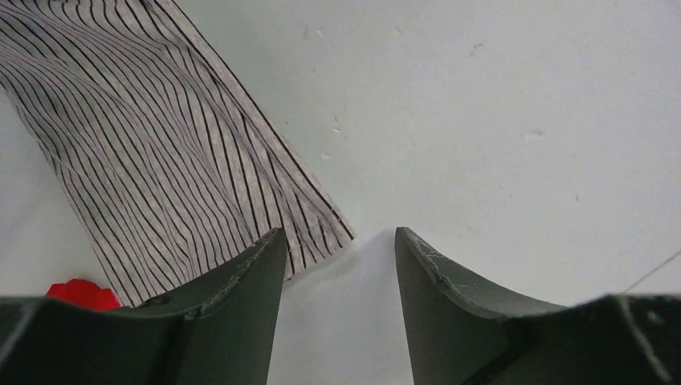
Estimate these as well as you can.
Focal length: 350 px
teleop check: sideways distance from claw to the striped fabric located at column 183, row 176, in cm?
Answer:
It's 9.1 cm left.
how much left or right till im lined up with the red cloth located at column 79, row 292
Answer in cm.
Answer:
21.2 cm left, more or less.
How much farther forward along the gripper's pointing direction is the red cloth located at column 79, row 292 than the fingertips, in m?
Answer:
I'd say 0.036 m.
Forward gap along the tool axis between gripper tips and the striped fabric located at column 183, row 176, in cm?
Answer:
5.5 cm in the pointing direction.
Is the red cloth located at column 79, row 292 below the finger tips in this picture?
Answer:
Yes.
